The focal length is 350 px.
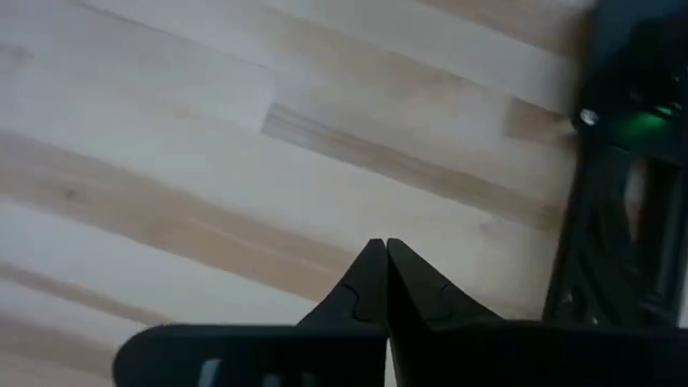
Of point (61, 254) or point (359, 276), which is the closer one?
point (359, 276)

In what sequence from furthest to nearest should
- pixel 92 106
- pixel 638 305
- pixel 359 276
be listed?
pixel 92 106 > pixel 638 305 > pixel 359 276

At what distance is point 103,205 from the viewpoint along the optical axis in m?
0.213

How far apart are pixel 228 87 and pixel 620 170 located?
0.858 ft

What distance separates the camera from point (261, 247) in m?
0.220

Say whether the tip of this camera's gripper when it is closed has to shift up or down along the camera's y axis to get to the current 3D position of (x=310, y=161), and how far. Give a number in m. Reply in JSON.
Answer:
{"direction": "up", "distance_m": 0.040}

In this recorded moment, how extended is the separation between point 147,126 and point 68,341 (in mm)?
135

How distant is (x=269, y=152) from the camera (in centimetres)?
22.8

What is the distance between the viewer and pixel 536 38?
26.2 centimetres

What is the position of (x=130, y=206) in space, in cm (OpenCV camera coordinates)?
(-13.4, 0.7, 21.4)

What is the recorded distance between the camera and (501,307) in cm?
23.2

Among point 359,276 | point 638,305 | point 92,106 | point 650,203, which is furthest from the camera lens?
point 650,203

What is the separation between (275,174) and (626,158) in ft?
0.749

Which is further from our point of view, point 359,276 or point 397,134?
point 397,134

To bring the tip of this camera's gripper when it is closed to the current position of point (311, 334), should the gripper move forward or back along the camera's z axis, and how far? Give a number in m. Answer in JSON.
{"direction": "back", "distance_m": 0.074}

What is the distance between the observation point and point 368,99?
24.1cm

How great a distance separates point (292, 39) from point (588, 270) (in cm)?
24.1

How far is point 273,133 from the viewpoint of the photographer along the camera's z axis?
0.230m

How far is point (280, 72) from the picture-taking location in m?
0.236

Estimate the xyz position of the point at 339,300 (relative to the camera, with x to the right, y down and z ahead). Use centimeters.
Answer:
(-0.2, 2.0, 6.7)

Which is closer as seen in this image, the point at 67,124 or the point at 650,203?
the point at 67,124

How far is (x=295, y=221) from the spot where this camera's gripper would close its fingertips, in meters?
0.124

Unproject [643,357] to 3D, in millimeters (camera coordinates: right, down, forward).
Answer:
(30, 16, 35)

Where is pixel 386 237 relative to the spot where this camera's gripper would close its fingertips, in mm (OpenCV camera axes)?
(14, 9, 121)

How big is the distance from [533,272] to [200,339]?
251 millimetres

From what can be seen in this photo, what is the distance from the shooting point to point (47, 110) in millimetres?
216

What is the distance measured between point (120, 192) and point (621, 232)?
305mm
